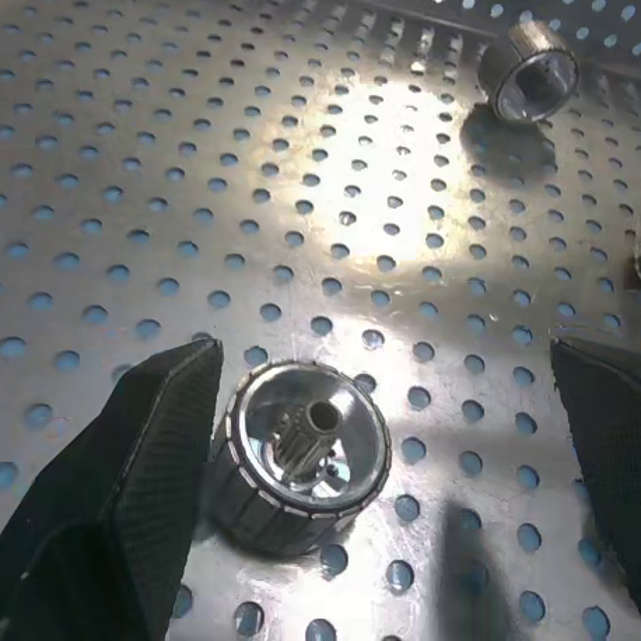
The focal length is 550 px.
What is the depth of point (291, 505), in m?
0.099
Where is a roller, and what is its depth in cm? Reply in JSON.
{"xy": [297, 456], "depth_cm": 10.5}
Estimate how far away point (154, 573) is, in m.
0.070
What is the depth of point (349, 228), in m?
0.178
